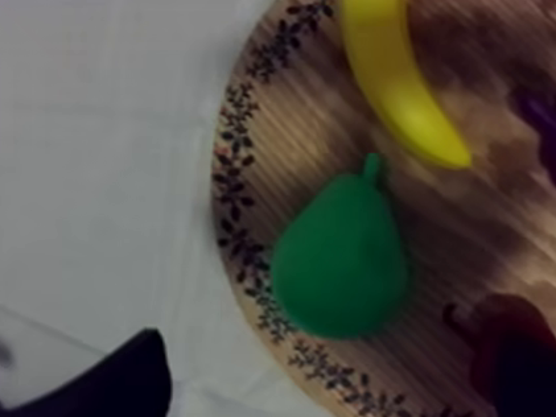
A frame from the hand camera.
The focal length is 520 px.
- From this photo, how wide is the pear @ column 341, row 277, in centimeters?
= 6.1
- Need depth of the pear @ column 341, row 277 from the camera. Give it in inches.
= 8.8
